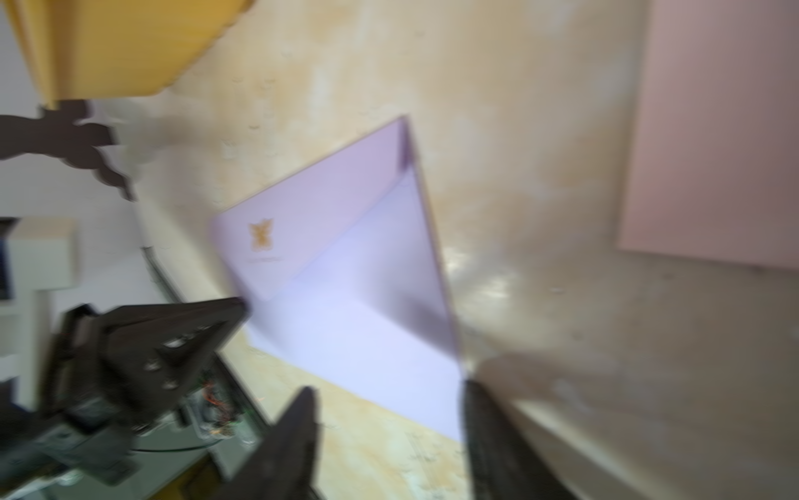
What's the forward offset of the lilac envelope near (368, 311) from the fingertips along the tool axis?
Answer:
3.5 centimetres
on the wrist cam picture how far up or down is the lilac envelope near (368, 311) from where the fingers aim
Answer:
0.6 centimetres up
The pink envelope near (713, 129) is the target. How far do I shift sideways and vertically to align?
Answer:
5.3 centimetres right, 8.2 centimetres up
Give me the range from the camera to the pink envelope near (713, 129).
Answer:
4.6 centimetres
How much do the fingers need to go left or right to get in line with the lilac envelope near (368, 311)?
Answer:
1.1 centimetres left
